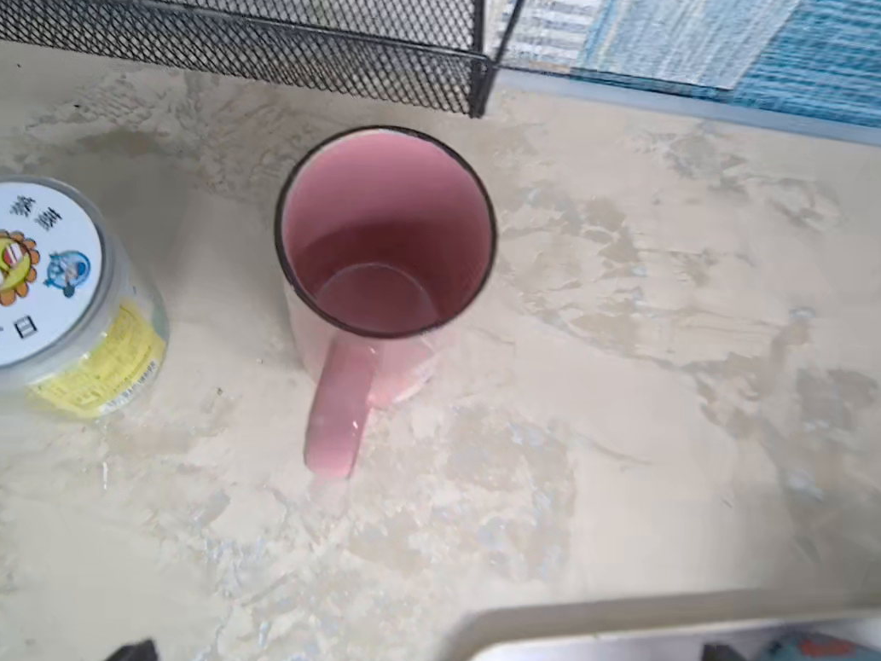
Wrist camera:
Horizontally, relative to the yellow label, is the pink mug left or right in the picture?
right
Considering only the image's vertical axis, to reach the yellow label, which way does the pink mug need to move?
down
